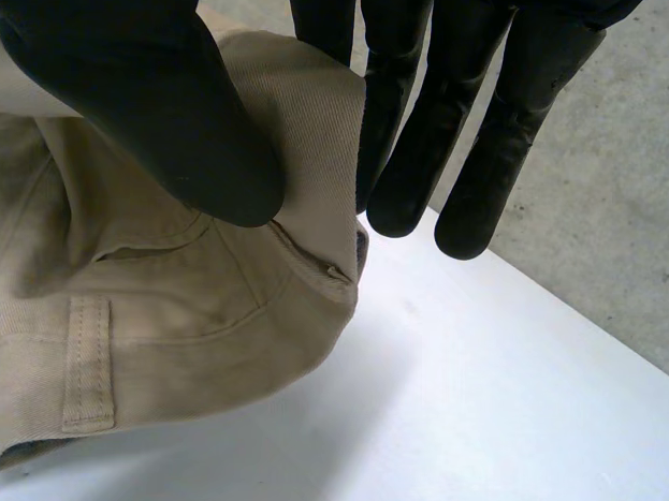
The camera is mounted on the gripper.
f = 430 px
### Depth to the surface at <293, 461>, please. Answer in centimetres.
About 19.1 centimeters

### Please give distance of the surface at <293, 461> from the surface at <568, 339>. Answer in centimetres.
About 41.3 centimeters

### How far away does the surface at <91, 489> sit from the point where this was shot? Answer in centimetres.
About 14.7 centimeters

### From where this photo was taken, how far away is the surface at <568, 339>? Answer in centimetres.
About 48.7 centimeters

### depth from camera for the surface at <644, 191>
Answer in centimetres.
About 55.0 centimeters

